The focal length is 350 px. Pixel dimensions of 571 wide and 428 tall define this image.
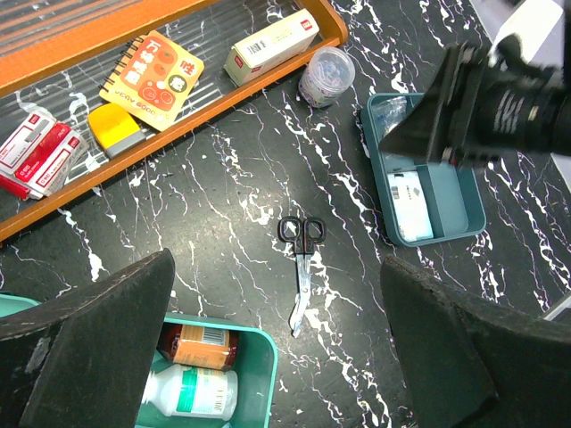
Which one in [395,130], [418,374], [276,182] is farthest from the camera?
[276,182]

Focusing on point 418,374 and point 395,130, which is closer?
point 418,374

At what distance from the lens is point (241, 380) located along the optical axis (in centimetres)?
34.8

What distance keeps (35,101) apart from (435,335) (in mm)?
442

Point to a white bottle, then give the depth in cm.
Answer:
[192,393], 32.4 cm

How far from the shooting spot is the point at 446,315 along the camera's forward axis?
0.089 meters

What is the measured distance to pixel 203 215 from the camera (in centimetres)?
40.5

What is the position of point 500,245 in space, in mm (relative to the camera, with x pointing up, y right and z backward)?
(-45, 341, -532)

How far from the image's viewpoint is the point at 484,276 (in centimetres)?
51.1

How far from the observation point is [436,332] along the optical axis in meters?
0.095

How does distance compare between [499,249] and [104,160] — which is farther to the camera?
[499,249]

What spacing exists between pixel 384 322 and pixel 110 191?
14.43 inches

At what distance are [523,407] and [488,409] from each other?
0.41 inches

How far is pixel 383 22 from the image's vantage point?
0.546 meters

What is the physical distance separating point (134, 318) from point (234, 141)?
1.137 ft

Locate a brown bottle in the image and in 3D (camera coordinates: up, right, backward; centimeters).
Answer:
[202, 344], at (-12.3, -7.4, -33.3)

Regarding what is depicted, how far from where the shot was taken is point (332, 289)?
1.429ft

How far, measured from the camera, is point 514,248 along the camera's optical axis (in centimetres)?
54.0

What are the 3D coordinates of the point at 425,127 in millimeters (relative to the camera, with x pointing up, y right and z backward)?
(83, 137, -327)
